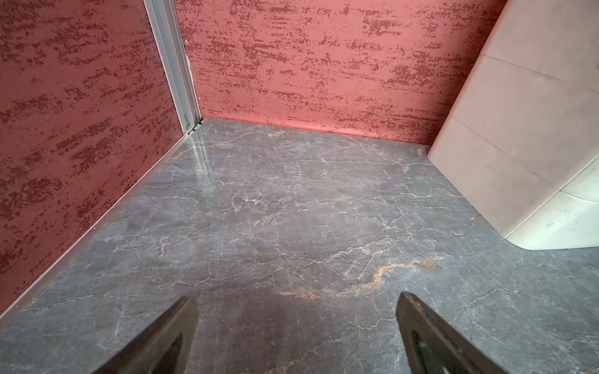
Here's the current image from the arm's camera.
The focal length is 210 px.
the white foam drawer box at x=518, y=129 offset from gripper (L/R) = Right: 250 mm.
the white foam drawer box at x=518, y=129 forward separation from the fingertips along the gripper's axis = 176 mm.
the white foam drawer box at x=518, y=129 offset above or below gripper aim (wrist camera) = Up: 34 mm.
